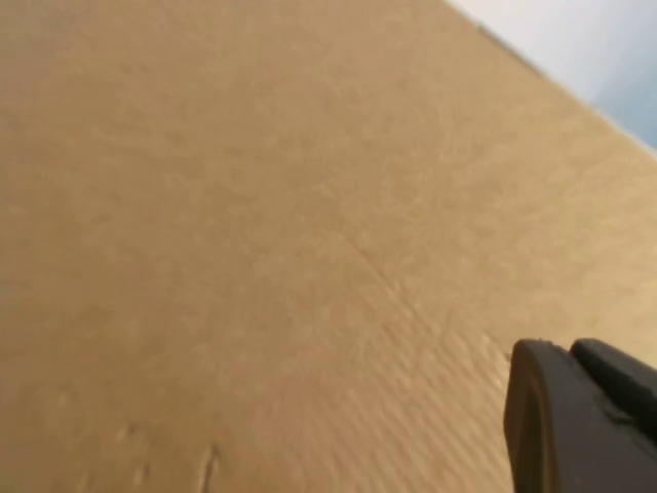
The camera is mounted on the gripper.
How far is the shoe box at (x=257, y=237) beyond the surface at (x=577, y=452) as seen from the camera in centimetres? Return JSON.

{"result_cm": 13.1}

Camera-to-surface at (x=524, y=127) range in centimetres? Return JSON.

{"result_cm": 28.5}

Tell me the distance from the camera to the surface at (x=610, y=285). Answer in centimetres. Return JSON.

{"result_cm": 22.4}

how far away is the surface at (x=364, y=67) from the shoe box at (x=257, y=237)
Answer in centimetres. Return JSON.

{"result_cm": 12.8}

